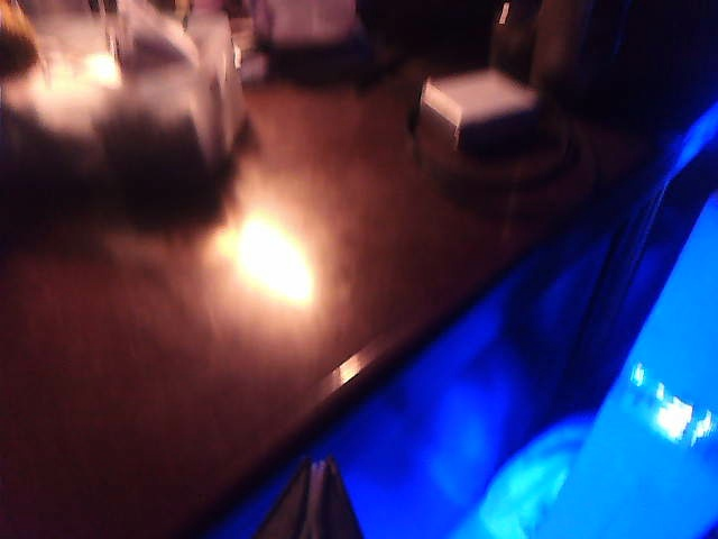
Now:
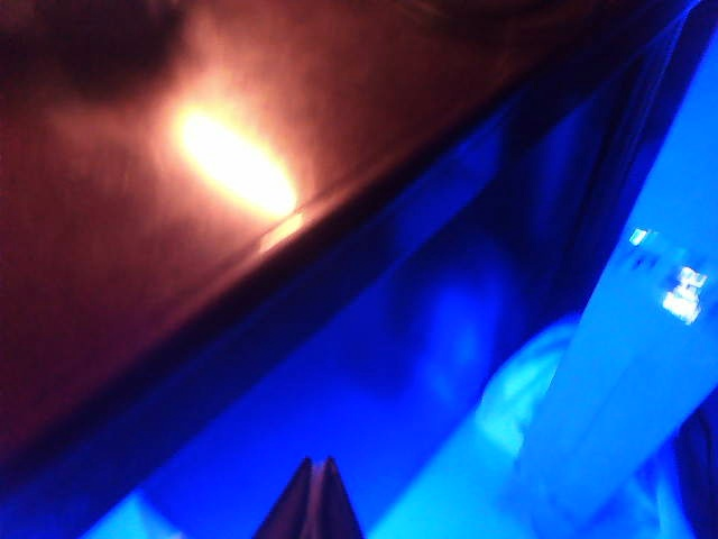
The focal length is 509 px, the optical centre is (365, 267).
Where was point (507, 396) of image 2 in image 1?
[513, 497]
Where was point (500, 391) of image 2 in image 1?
[506, 490]
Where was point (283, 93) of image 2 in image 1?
[320, 253]
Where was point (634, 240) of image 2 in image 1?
[633, 378]
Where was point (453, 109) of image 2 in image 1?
[466, 278]
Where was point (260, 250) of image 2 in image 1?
[300, 415]
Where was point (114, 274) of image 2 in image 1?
[177, 433]
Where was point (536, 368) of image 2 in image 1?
[542, 471]
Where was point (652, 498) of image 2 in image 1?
out of view
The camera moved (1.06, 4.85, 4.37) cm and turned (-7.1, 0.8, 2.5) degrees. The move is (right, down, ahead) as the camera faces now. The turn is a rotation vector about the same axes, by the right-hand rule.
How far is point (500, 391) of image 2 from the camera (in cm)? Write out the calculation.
Same point in image 1: (506, 490)
Lens distortion: small
Without the rotation = (506, 490) rotated by (7.1, -0.8, -2.5) degrees = (500, 412)
Parallax in y = 412 - 391 = 21 px
Pixels from centre = 412 - 267 = 145 px
Depth = (focal length * move down - pixels from centre * move ahead) / parallax = (509 * 4.85 - 145 * 4.37) / 21 = (2468.65 - 633.65) / 21 = 1835 / 21 = 87.4 cm
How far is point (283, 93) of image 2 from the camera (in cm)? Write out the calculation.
Same point in image 1: (320, 253)
Lens distortion: small
Without the rotation = (320, 253) rotated by (7.1, -0.8, -2.5) degrees = (310, 191)
Parallax in y = 191 - 93 = 98 px
Pixels from centre = 191 - 267 = -76 px
Depth = (focal length * move down - pixels from centre * move ahead) / parallax = (509 * 4.85 - (-76) * 4.37) / 98 = (2468.65 - (-332.12)) / 98 = 2800.77 / 98 = 28.6 cm
